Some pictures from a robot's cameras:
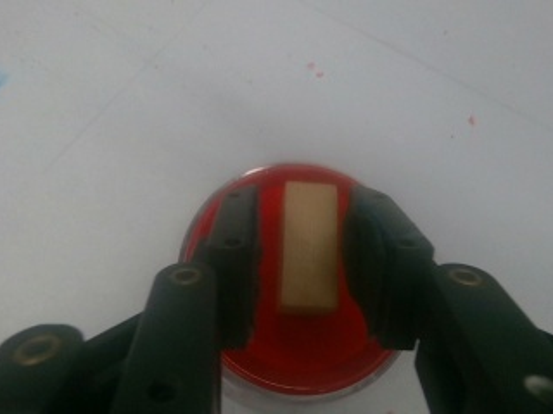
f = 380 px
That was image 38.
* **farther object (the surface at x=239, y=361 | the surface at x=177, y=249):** the surface at x=177, y=249
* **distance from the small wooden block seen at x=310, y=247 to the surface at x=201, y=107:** 9.3 centimeters
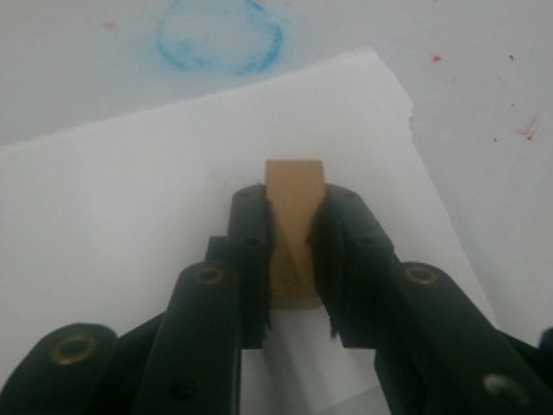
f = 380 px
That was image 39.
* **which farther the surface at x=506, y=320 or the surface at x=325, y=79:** the surface at x=325, y=79
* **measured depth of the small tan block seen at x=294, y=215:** 9.4 centimeters
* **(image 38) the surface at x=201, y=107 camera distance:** 15.9 centimeters
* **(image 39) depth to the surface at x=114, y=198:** 11.4 centimeters
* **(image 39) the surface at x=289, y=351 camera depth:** 10.3 centimeters
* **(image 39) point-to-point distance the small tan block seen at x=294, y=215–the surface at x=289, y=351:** 3.9 centimeters
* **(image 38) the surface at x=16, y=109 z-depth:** 15.2 centimeters
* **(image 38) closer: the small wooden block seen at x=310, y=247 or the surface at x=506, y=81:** the small wooden block seen at x=310, y=247
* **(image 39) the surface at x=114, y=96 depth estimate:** 12.8 centimeters
